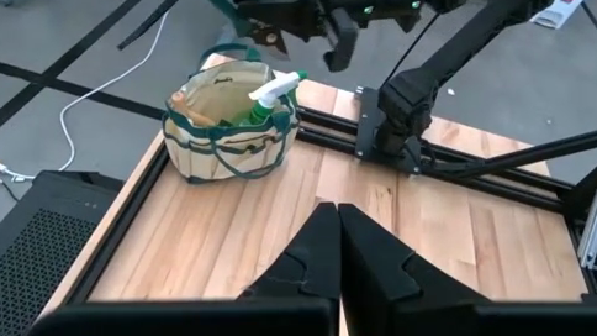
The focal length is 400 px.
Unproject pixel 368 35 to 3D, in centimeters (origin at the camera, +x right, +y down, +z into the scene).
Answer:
(48.5, -92.5, 274.6)

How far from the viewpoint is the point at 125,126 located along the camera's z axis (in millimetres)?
1790

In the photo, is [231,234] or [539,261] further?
[539,261]

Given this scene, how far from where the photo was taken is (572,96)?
2760 mm

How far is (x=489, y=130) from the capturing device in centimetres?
230.8

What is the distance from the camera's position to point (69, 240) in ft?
2.311

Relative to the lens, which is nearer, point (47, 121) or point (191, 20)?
point (47, 121)

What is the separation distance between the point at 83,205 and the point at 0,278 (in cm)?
16.9

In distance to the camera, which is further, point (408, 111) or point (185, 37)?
point (185, 37)

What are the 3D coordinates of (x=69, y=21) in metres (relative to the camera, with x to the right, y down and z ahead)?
(-1.285, -0.822, 2.208)

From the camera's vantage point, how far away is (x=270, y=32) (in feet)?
1.467

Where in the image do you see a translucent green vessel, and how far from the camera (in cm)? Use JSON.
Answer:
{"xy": [274, 90], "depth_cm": 58.4}

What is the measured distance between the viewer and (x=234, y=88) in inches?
25.15

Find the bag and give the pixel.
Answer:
(231, 121)

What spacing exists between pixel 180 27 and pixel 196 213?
207.0 cm

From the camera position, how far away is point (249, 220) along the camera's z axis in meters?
0.616

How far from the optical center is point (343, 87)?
2282 mm

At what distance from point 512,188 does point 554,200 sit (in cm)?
8.5

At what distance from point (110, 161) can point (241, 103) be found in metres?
1.224
